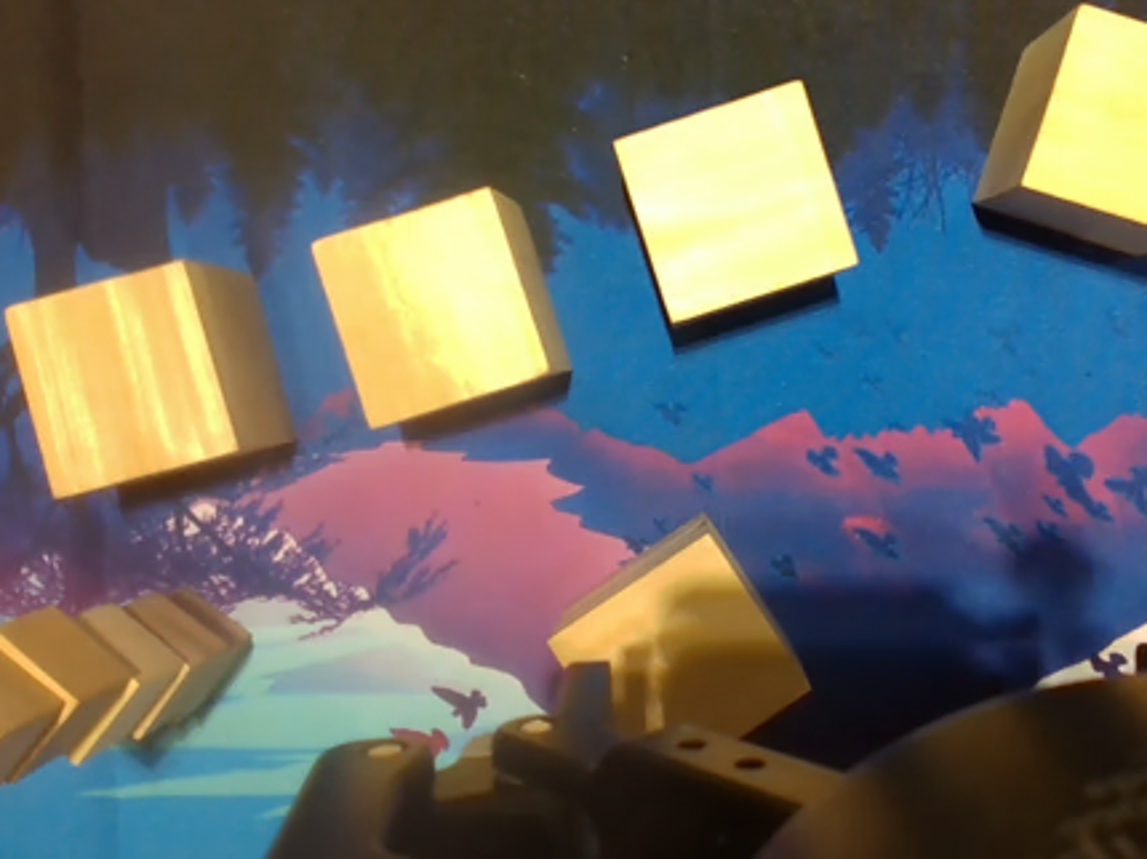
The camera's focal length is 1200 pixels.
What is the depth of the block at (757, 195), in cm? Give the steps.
Physical span ≈ 6.1 cm
Edges: (640, 234), (830, 172)
Span in pixels = √((830 - 640)² + (234 - 172)²) = 200 px
Depth = focal length · physical span / span in pixels = 1200 · 6.1 / 200 = 36.6 cm
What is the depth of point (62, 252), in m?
0.425
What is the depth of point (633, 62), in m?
0.423
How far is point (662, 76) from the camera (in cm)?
42.3
